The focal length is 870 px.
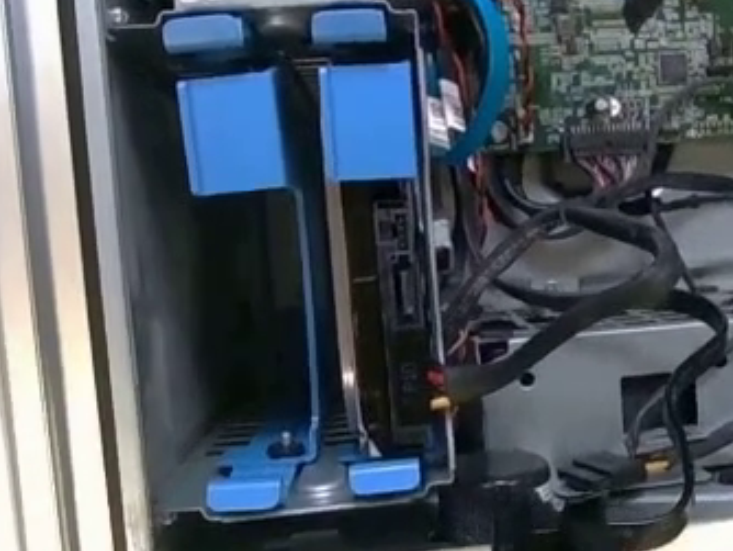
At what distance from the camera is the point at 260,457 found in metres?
0.233

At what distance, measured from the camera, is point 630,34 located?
1.094ft

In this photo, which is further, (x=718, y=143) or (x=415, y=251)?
(x=718, y=143)

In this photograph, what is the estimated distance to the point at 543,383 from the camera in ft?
0.852

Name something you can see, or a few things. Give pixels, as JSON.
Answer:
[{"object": "light blue flat data cable", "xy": [494, 62]}]

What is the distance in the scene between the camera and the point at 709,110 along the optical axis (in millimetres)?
336

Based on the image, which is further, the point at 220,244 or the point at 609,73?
the point at 609,73

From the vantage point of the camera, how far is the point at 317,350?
242 millimetres

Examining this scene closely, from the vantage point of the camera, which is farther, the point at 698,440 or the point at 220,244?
the point at 220,244

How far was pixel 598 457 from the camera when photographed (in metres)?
0.256

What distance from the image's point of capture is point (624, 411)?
0.853 feet

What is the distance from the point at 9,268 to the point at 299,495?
7.66 inches

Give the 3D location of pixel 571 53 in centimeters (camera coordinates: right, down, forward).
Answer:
(8.0, -8.7, 33.3)

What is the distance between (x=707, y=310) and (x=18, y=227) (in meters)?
0.258

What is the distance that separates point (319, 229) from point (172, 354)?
5.3 centimetres

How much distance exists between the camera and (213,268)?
0.295 meters

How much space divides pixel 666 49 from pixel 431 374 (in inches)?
7.96

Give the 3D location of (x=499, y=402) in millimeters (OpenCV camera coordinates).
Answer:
(40, 38, 260)
